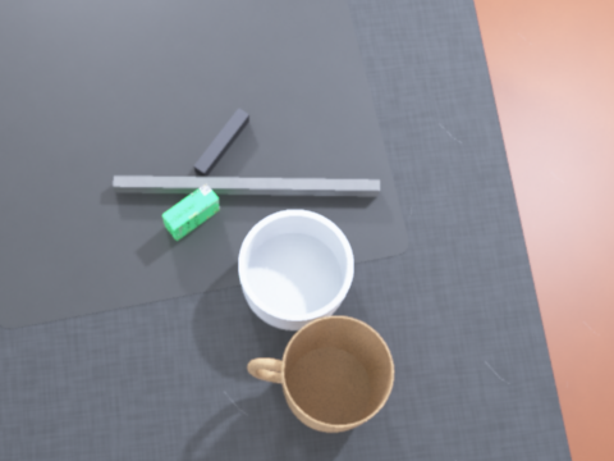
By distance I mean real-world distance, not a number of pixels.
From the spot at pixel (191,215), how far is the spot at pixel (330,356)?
197mm.
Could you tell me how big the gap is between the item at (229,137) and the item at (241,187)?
4mm.
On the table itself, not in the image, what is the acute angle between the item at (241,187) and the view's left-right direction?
0°.
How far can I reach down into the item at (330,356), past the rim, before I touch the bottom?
101mm.
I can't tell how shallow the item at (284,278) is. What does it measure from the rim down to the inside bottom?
49mm.
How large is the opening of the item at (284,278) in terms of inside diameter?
101mm.
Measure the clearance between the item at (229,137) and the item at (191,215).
19mm.
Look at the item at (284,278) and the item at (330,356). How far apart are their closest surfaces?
14mm.
